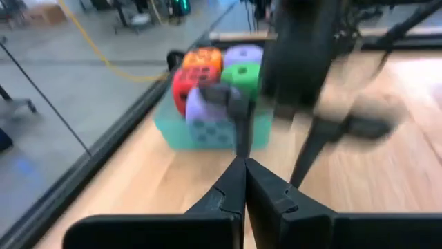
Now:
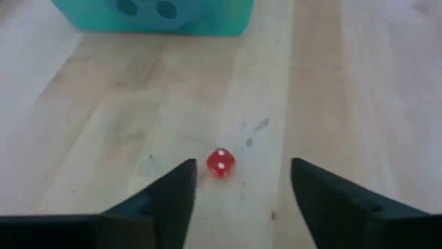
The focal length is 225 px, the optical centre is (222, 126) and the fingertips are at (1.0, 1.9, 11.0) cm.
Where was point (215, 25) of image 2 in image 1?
[249, 143]
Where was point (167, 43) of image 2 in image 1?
[220, 154]
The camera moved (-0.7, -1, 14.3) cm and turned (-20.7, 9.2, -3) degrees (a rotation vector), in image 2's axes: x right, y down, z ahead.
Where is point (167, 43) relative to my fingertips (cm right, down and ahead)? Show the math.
In image 1: (220, 154)
Lens distortion: small
With the camera's turn undone = (220, 154) rotated by (20.7, -9.2, 3) degrees = (183, 70)
Disparity in y = 70 - 43 = 27 px
Pixels from centre = 70 - 126 = -56 px
Depth = (focal length · move down - pixels from centre · move ahead) / disparity = (225 · (-1) - (-56) · 14.3) / 27 = (-225 - (-800.8)) / 27 = 575.8 / 27 = 21.3 cm
Right of the camera = (x - centre x) · depth / focal length = (167 - 222) · 21.3 / 225 = -5.2 cm
Down from the camera = (y - centre y) · depth / focal length = (43 - 126) · 21.3 / 225 = -7.9 cm
From the fingertips = (right, down, depth) - fingertips = (-5.2, -7.9, 21.3) - (1.0, 1.9, 11.0) = (-6.2, -9.8, 10.3) cm
Would closing now pinch that exact spot? no
